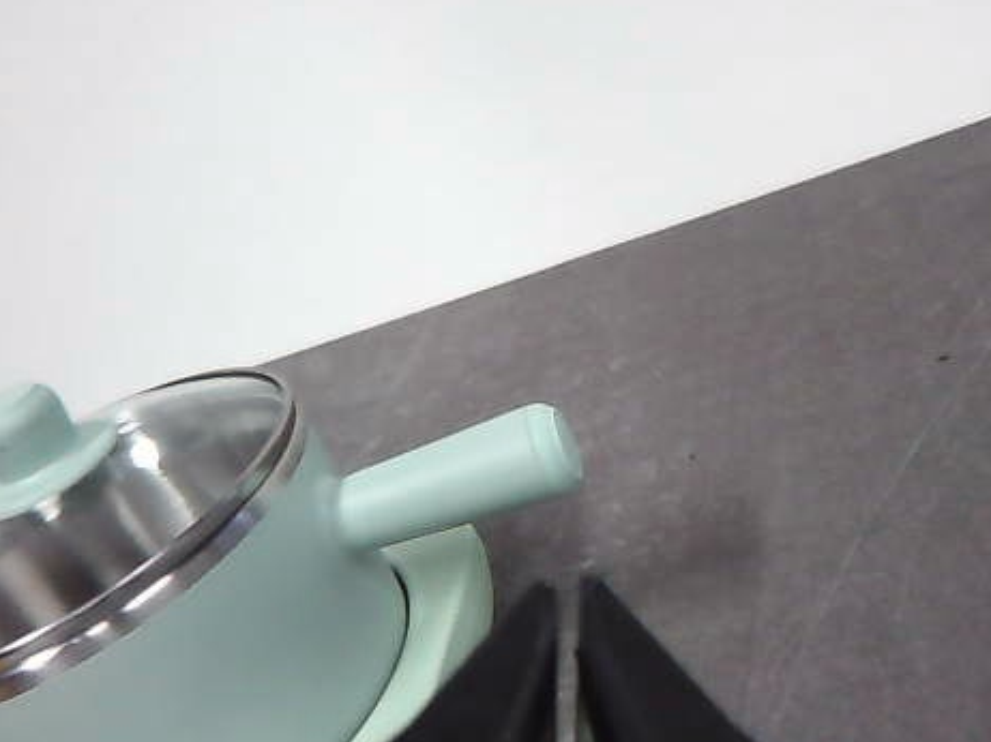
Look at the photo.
Need the left-right offset of the little knob @ (13, 434) wrt the fingertips. [centimeters]
Left 16.6 cm
Compute the distance along the gripper's forward axis from the finger tips to the little knob @ (13, 434). [centimeters]
Approximately 16.5 cm
